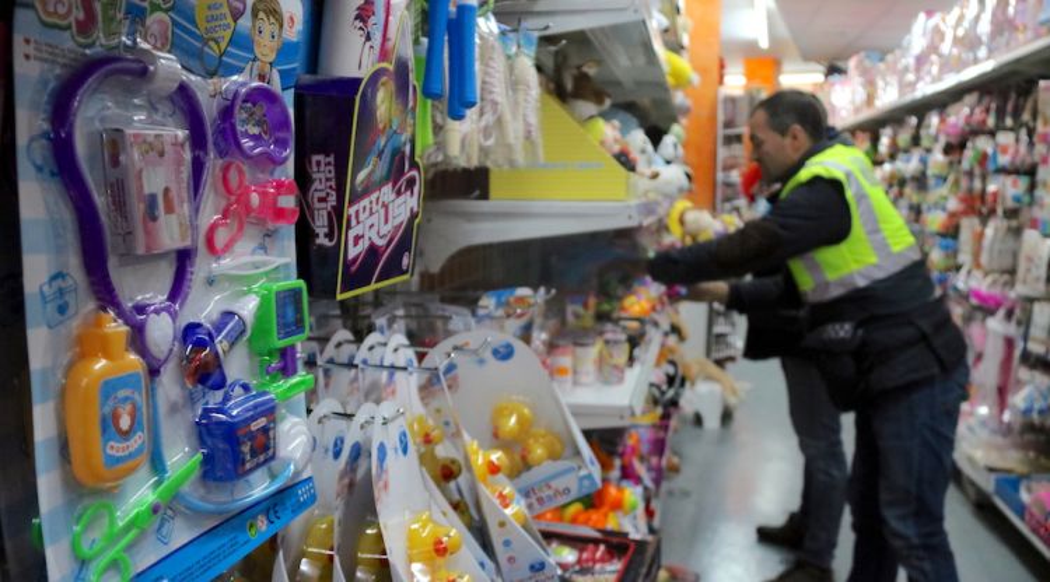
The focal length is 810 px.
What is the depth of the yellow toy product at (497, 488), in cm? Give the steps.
Edges: (468, 439), (525, 526)
True span ≈ 15.1 cm
Span in pixels = sqrt((525 - 468)^2 + (526 - 439)^2) = 104 px
Distance from the camera = focal length * true span / span in pixels = 810 * 15.1 / 104 = 117.6 cm
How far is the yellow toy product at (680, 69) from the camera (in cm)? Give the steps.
Edges: (674, 51), (674, 89)
True span ≈ 15.3 cm
Span in pixels = 89 - 51 = 38 px
Distance from the camera = focal length * true span / span in pixels = 810 * 15.3 / 38 = 326.1 cm
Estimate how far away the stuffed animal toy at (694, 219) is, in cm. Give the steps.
Edges: (671, 205), (720, 233)
True span ≈ 24.0 cm
Span in pixels = sqrt((720 - 671)^2 + (233 - 205)^2) = 56 px
Distance from the camera = focal length * true span / span in pixels = 810 * 24.0 / 56 = 347.1 cm
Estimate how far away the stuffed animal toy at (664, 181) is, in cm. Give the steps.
Edges: (637, 182), (691, 182)
True span ≈ 17.3 cm
Span in pixels = 691 - 637 = 54 px
Distance from the camera = focal length * true span / span in pixels = 810 * 17.3 / 54 = 259.5 cm
